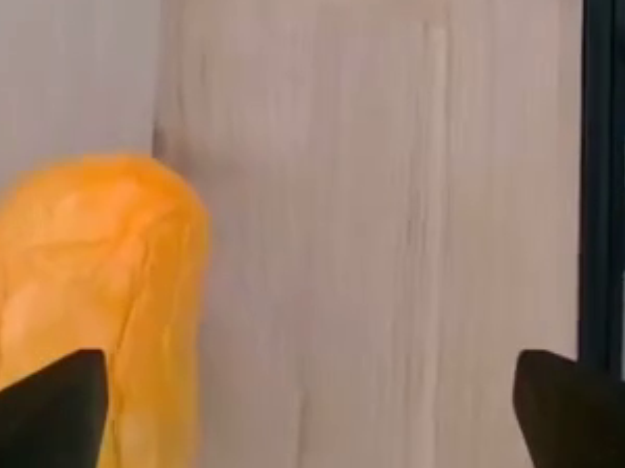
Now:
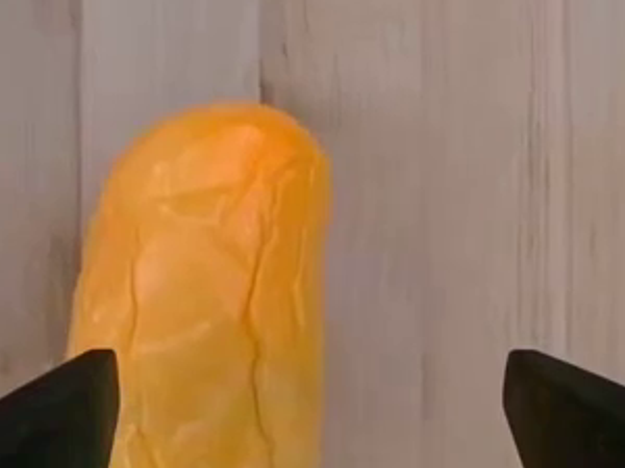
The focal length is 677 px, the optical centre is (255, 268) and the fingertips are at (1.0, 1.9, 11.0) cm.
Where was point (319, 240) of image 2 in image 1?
[192, 295]
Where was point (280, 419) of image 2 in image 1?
out of view
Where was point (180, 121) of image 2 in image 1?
[60, 171]
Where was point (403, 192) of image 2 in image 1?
[286, 247]
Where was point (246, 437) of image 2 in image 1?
out of view
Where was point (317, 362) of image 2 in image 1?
[184, 416]
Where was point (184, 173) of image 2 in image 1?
[59, 224]
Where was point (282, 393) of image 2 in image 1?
[145, 448]
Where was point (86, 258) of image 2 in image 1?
out of view
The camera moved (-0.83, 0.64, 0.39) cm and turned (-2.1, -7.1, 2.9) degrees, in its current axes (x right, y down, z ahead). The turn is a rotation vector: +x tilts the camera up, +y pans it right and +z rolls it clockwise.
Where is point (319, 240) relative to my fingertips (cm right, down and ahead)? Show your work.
Match in image 1: (192, 295)
Lens distortion: small
Without the rotation = (192, 295) rotated by (2.1, 7.1, -2.9) degrees = (277, 271)
Shift in x = 277 - 319 = -42 px
Pixels from centre = 277 - 255 = 22 px
Depth = (focal length * move right - pixels from centre * move ahead) / shift = (677 * (-0.83) - 22 * 0.39) / (-42) = (-561.91 - 8.58) / (-42) = -570.49 / (-42) = 13.6 cm
Right of the camera = (x - centre x) * depth / focal length = (319 - 255) * 13.6 / 677 = 1.3 cm
Down from the camera = (y - centre y) * depth / focal length = (240 - 268) * 13.6 / 677 = -0.6 cm
From the fingertips = (right, down, depth) - fingertips = (1.3, -0.6, 13.6) - (1.0, 1.9, 11.0) = (0.3, -2.5, 2.6) cm
Between the fingers? no
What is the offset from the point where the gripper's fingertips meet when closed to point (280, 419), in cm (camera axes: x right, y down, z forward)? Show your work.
Match in image 1: out of view, so can't triangulate
Depth ~ 13.1 cm
Right of the camera = (x - centre x) * depth / focal length = (280 - 255) * 13.1 / 677 = 0.5 cm
Down from the camera = (y - centre y) * depth / focal length = (419 - 268) * 13.1 / 677 = 2.9 cm
From the fingertips = (right, down, depth) - fingertips = (0.5, 2.9, 13.1) - (1.0, 1.9, 11.0) = (-0.5, 1.0, 2.1) cm
Between the fingers? no
